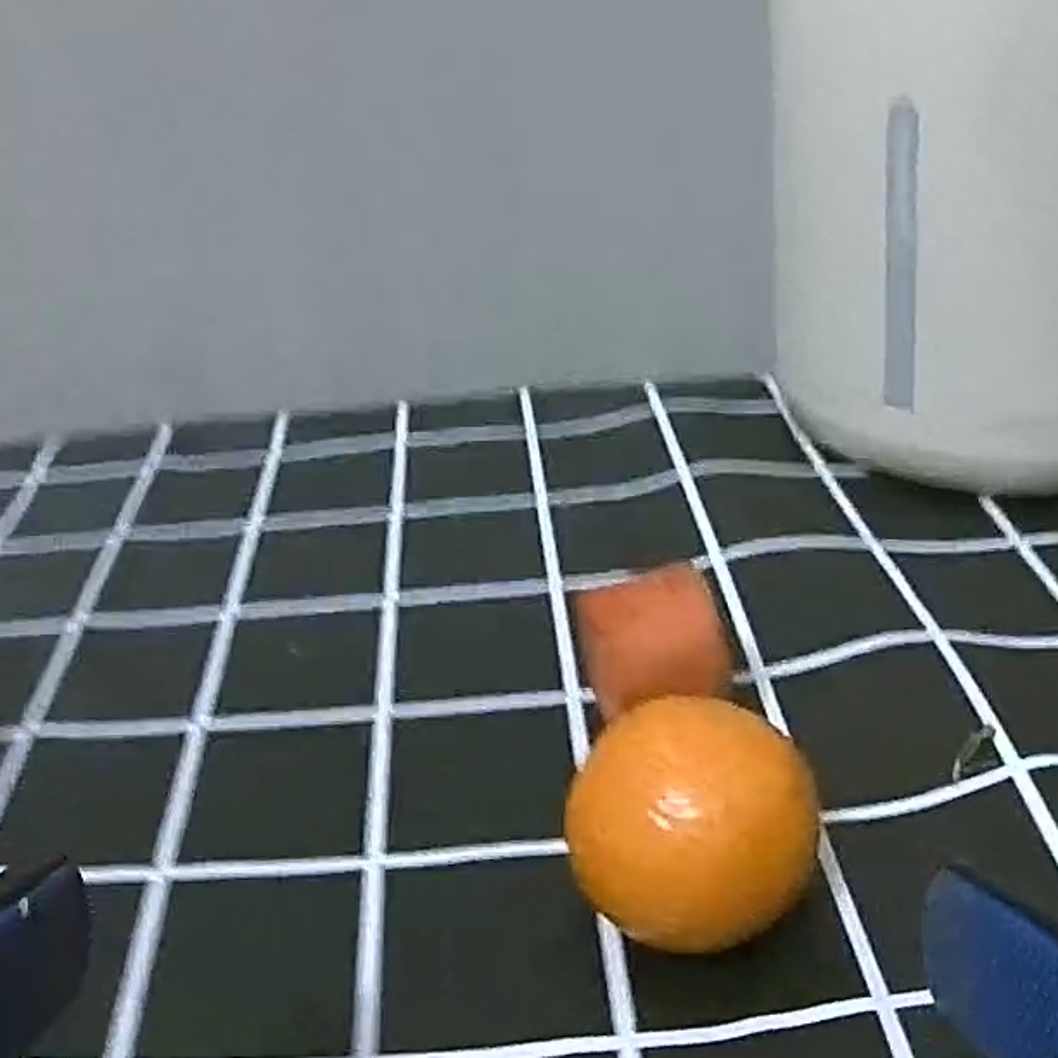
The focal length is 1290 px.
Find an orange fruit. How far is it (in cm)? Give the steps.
Pixel: (687, 809)
Edges: (692, 697), (692, 953)
Apparent size = 953 - 697 = 256 px
Actual size ≈ 3.8 cm
Distance from the camera = focal length × actual size / apparent size = 1290 × 3.8 / 256 = 19.1 cm
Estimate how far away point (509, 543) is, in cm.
32.0
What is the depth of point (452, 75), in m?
0.398
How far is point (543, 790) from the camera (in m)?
0.232
